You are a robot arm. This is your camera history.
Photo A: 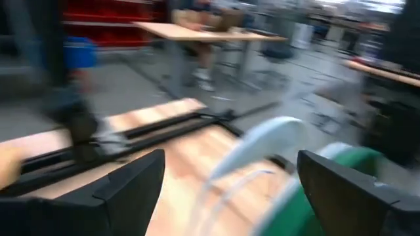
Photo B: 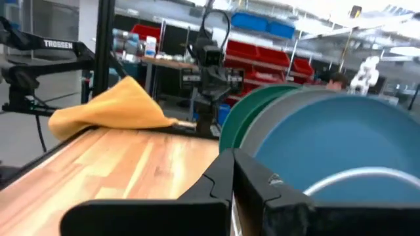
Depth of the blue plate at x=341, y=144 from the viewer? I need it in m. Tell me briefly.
Relative to the camera, the blue plate at x=341, y=144 sits at a depth of 0.25 meters.
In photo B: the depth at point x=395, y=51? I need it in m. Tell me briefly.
Point x=395, y=51 lies at roughly 4.33 meters from the camera.
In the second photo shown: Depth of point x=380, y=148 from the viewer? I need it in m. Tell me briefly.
From the lens, point x=380, y=148 is about 0.25 meters away.
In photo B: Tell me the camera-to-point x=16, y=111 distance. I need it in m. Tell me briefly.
The range from the camera to point x=16, y=111 is 0.66 meters.
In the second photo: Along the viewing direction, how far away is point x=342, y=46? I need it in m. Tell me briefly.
From where the picture was taken, point x=342, y=46 is about 4.66 meters away.
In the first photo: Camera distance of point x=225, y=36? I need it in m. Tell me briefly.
From the lens, point x=225, y=36 is about 2.26 meters away.
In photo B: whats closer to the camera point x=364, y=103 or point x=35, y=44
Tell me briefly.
Of point x=35, y=44 and point x=364, y=103, the one nearer the lens is point x=364, y=103.
